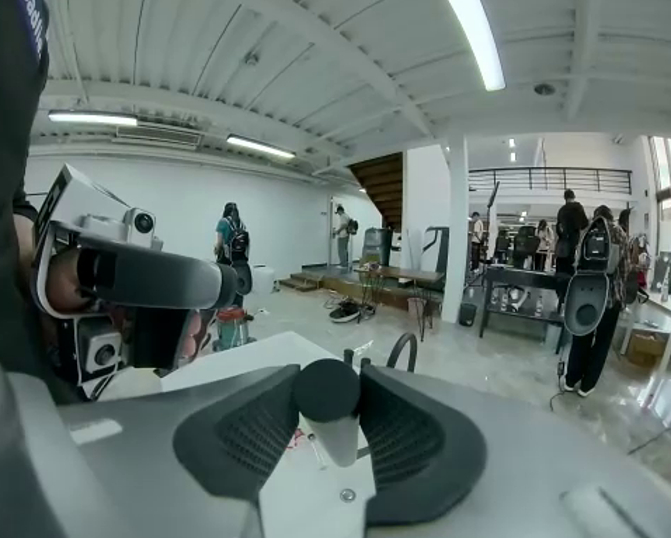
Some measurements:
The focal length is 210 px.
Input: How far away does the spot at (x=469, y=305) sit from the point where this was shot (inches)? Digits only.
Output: 106.7
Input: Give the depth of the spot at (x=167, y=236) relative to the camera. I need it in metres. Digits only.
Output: 3.401
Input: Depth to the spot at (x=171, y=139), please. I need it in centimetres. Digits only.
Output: 240.5
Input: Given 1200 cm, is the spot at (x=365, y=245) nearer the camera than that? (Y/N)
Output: Y
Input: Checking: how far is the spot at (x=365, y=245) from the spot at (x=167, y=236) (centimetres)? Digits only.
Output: 430.2
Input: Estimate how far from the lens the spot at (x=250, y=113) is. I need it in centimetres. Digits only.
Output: 243.7
